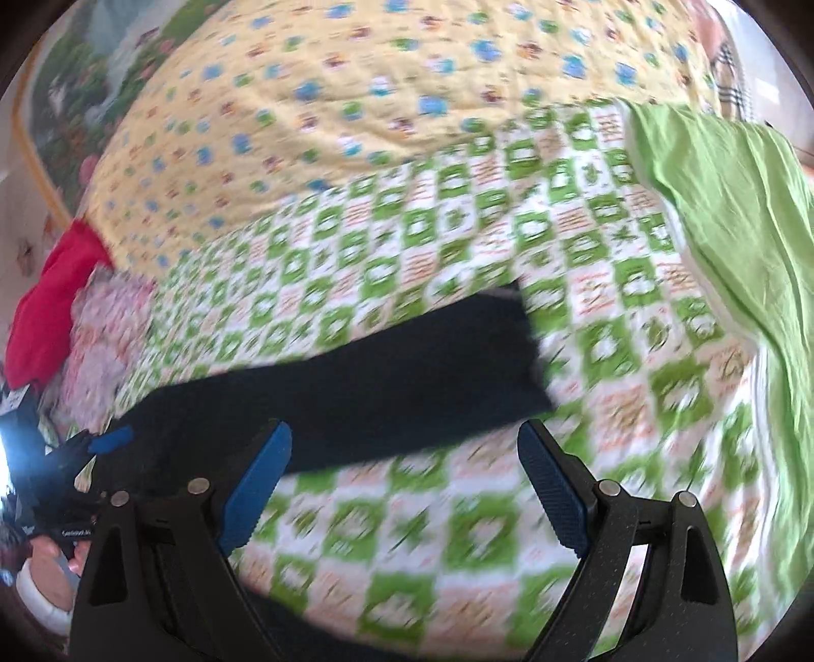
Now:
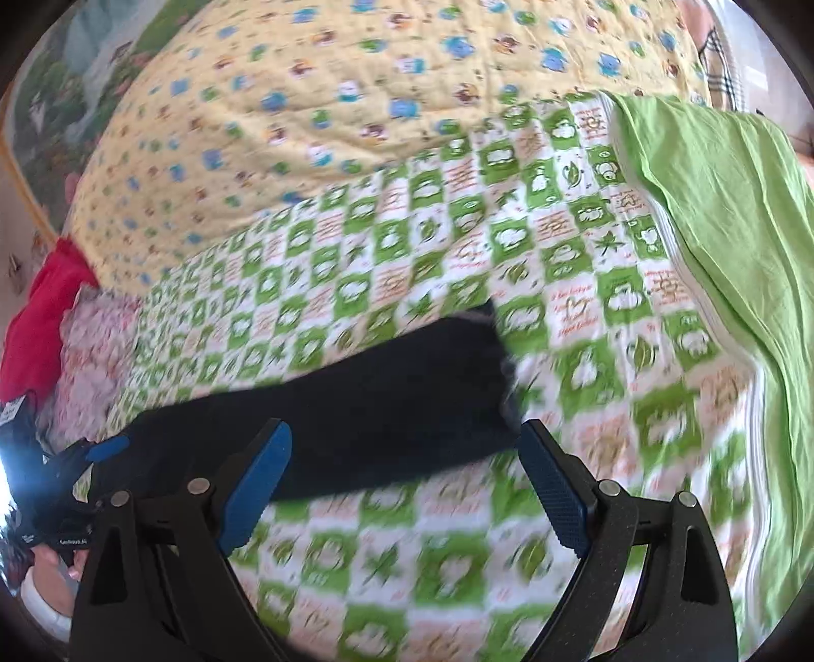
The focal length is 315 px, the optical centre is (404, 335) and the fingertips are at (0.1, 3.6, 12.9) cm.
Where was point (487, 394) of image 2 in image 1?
[517, 362]
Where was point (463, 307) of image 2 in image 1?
[491, 286]
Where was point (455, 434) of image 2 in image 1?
[486, 400]
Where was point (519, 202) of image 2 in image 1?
[541, 197]
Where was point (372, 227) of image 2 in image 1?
[400, 215]
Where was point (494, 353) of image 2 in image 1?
[521, 327]
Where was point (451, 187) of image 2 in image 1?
[477, 180]
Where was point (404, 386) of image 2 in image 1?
[435, 356]
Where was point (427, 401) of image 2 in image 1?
[459, 369]
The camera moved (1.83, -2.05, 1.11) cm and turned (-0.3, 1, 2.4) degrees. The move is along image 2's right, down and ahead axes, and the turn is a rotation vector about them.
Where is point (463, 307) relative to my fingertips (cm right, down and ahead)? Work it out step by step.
Same point in image 1: (491, 286)
Lens distortion: small
Without the rotation = (491, 286) rotated by (0.3, -1, -2.4) degrees = (483, 281)
Shift in y = 281 - 307 = -26 px
Pixels from centre = 281 - 335 = -54 px
Depth = (focal length * move down - pixels from centre * move ahead) / shift = (315 * (-2.05) - (-54) * 1.11) / (-26) = (-645.75 - (-59.94)) / (-26) = -585.81 / (-26) = 22.5 cm
Right of the camera = (x - centre x) * depth / focal length = (463 - 404) * 22.5 / 315 = 4.2 cm
Down from the camera = (y - centre y) * depth / focal length = (307 - 335) * 22.5 / 315 = -2.0 cm
From the fingertips = (right, down, depth) - fingertips = (4.2, -2.0, 22.5) - (0.1, 3.6, 12.9) = (4.1, -5.6, 9.6) cm
Between the fingers? no
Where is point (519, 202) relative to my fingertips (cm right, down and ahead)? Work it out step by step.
Same point in image 1: (541, 197)
Lens distortion: too large to triangulate
Depth by eye ≈ 25.1 cm
Right of the camera ≈ 10.3 cm
Down from the camera ≈ -11.9 cm
From the fingertips = (right, down, depth) - fingertips = (10.3, -11.9, 25.1) - (0.1, 3.6, 12.9) = (10.2, -15.5, 12.2) cm
Between the fingers? no
